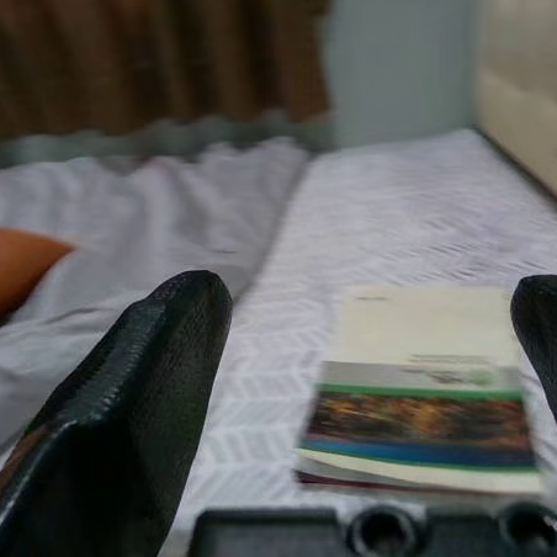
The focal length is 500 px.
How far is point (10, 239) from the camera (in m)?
0.739
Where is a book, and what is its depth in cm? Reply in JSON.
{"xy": [419, 409], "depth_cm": 46.7}
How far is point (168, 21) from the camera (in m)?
1.012
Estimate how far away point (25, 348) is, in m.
0.511
